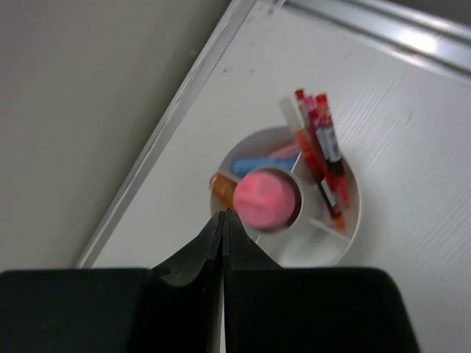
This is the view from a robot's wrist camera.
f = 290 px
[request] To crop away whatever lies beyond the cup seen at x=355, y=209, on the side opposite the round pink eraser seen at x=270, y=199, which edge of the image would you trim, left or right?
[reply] Right.
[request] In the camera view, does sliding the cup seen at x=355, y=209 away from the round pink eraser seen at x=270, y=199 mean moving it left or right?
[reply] Right.
